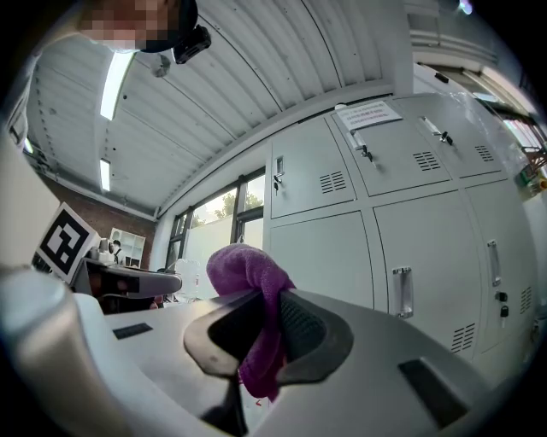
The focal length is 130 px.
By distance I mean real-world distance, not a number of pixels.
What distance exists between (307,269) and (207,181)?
7.064 feet

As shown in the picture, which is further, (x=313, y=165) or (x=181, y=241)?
(x=181, y=241)

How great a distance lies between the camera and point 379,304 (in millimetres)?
193

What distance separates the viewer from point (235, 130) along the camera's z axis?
145.0 centimetres

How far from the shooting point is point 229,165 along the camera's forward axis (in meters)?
1.667

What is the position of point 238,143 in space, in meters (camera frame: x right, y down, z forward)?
(-0.452, -1.034, 1.508)

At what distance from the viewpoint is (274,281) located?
9.7 centimetres

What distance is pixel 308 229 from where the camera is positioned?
33.9 cm

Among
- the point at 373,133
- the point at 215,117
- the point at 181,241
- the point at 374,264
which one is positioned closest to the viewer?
the point at 374,264

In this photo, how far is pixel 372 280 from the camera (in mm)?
220

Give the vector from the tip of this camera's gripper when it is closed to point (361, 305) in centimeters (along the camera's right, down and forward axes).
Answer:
(19.4, 12.2, 10.7)

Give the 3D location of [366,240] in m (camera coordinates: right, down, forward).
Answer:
(0.211, 0.040, 0.253)

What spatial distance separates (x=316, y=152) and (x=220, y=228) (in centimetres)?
174.5

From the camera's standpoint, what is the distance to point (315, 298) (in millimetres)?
85

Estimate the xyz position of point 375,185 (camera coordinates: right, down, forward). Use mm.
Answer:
(263, -95, 272)

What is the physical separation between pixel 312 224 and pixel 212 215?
213.1cm

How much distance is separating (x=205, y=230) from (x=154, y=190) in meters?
1.909

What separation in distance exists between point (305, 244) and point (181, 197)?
3018mm

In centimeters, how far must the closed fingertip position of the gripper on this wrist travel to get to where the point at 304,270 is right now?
23.0

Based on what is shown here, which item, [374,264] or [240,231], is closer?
[374,264]

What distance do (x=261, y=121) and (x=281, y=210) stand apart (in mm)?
1574

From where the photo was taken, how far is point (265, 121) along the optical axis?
1354 millimetres

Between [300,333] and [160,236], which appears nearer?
[300,333]

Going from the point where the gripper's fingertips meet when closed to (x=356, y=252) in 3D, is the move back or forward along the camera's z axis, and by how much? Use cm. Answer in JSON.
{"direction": "forward", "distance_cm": 15.0}

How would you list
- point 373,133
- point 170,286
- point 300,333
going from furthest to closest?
point 373,133
point 170,286
point 300,333

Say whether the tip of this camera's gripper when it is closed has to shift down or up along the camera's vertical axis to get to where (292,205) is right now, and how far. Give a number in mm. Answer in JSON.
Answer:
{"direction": "up", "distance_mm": 106}

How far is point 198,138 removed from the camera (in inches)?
58.36
